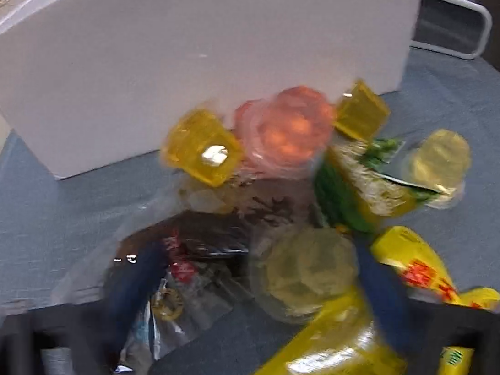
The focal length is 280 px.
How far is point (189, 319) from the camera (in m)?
0.113
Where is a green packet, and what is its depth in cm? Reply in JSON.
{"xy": [359, 192], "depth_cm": 11.9}
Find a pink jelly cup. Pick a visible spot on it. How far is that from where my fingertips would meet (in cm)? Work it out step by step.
Where the fingertips would meet: pixel (257, 235), depth ≈ 13.1 cm
Pink jelly cup: pixel (290, 129), depth ≈ 13.5 cm
Forward = object depth - fingertip depth = 13.5 - 13.1 = 0.4 cm
Right of the fingertips ≈ 1.6 cm
Down from the fingertips ≈ -5.0 cm
Straight-line distance = √(forward² + right² + down²) = √(0.4² + 1.6² + (-5.0)²) = 5.3 cm
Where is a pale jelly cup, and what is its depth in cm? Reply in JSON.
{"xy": [303, 271], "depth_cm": 10.1}
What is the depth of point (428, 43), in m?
0.243
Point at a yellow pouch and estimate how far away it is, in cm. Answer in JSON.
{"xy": [335, 371], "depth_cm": 9.0}
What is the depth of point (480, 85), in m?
0.210
